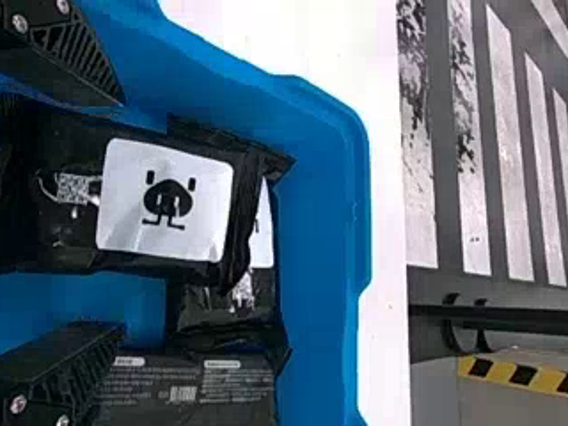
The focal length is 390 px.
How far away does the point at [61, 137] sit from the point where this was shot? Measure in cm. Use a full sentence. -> The camera's distance to the point at [61, 137] comes out to 17.0 centimeters.
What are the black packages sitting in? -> A blue bin.
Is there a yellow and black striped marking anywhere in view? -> Yes, there is a yellow and black striped marking at the lower right.
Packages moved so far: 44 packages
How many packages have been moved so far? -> So far, 44 packages have been moved.
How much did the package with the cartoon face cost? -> Can't tell from the photo.
